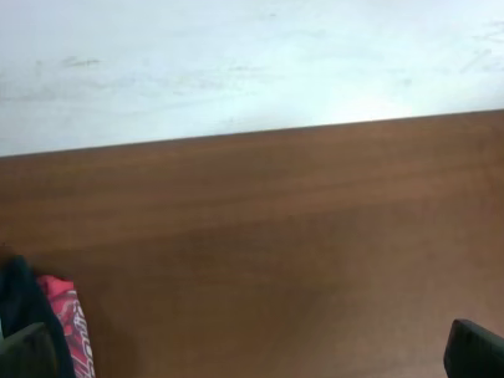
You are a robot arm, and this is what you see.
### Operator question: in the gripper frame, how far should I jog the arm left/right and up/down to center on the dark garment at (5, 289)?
Move 27.4 cm left and 21.0 cm down.

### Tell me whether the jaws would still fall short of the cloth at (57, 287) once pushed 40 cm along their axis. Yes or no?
no

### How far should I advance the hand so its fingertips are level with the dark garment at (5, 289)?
28.3 cm from the fingertips.

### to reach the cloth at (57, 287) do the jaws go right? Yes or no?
no

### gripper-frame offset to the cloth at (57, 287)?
Go 22.8 cm left, 22.5 cm down and 30.5 cm forward.

